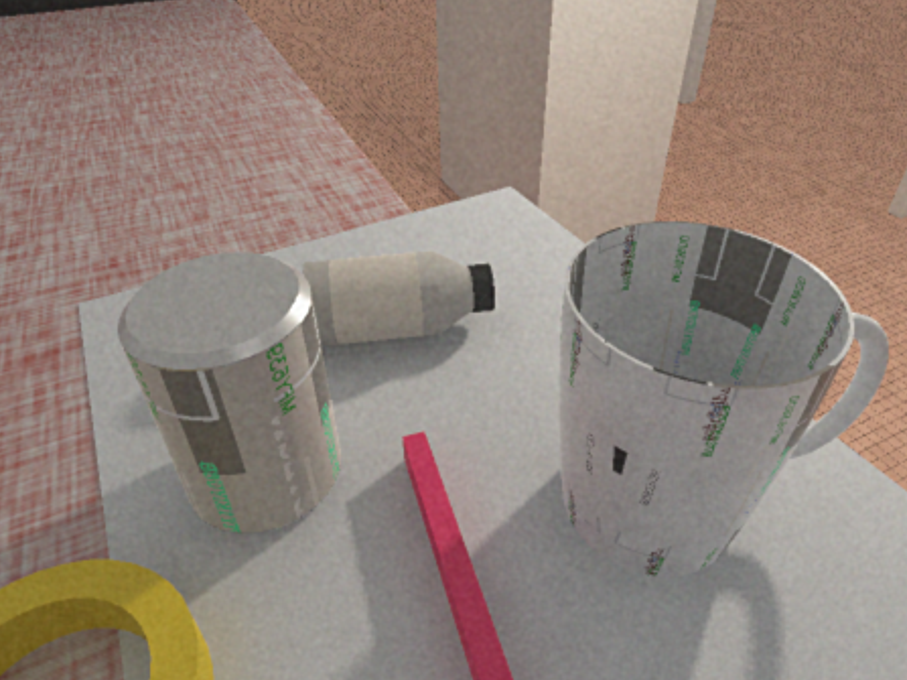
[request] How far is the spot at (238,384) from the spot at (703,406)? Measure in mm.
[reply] 163 mm
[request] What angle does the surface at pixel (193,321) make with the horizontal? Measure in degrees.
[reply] 0 degrees
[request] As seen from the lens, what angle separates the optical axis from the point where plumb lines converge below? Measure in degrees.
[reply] 49 degrees
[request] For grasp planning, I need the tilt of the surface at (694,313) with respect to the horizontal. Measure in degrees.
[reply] 86 degrees
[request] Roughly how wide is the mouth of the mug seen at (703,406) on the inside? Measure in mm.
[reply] 97 mm
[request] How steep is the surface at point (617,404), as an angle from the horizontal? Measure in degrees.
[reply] 88 degrees
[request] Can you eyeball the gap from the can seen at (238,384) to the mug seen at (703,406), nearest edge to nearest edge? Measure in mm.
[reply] 100 mm
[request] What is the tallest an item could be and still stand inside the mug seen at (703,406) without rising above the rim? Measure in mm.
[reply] 117 mm
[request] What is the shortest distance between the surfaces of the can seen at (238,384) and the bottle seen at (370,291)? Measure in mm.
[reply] 42 mm
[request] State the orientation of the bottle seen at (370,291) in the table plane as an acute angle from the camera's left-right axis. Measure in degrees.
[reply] 8 degrees
